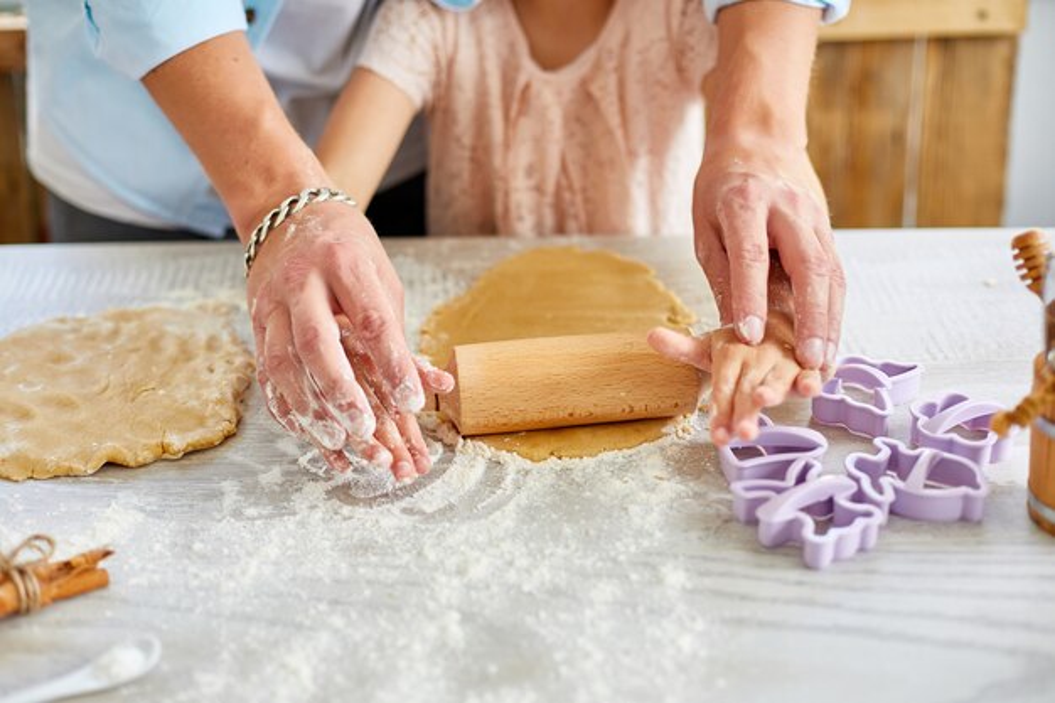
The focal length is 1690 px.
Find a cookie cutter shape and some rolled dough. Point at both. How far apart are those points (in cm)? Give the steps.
Cookie cutter shape: at (919, 482), depth ≈ 98.1 cm
Rolled dough: at (553, 314), depth ≈ 124.5 cm
Offset across the image ≈ 23.3 cm
Depth offset = 124.5 − 98.1 = 26.4 cm
Straight-line distance = √(offset across the image² + depth offset²) = √(23.3² + 26.4²) = 35.2 cm
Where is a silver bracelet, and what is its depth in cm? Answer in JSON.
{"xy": [290, 211], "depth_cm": 110.1}
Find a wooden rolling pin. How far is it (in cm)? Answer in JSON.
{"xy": [563, 385], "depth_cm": 106.6}
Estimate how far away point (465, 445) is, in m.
1.070
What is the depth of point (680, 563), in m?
0.940
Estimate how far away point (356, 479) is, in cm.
103.5
